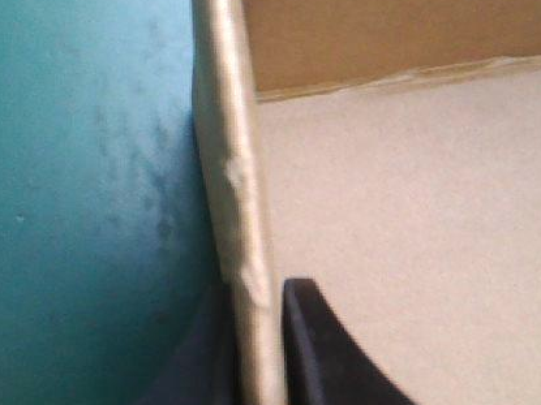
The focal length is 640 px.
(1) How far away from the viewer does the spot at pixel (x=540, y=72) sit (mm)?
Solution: about 189 mm
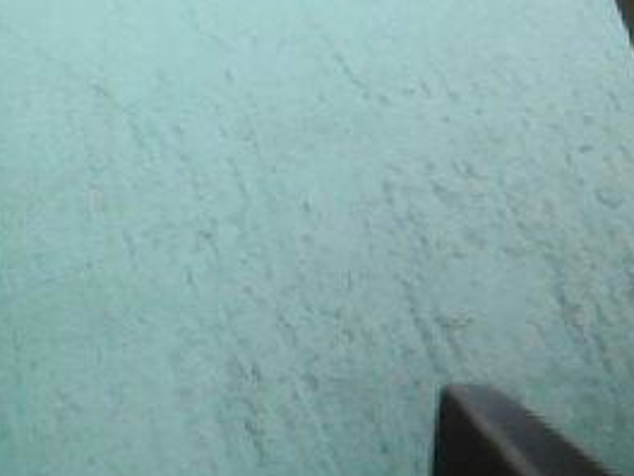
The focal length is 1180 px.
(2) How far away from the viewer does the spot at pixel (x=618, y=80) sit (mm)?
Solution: about 504 mm
